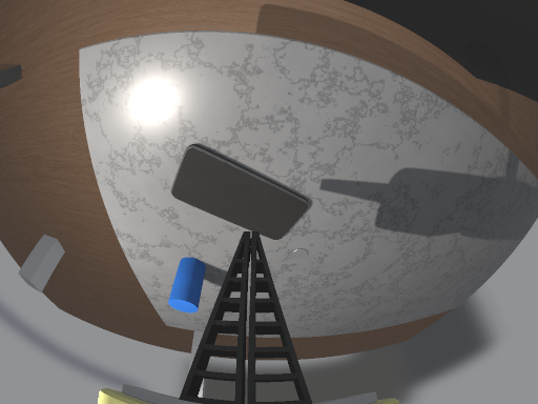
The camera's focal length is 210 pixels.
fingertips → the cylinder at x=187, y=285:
7.3 in
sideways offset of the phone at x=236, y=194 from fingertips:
0.8 in to the left
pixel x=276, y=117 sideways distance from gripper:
0.9 in to the right
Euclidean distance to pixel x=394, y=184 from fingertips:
8.1 in
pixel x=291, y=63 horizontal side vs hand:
Right
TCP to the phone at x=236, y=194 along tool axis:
3.3 in
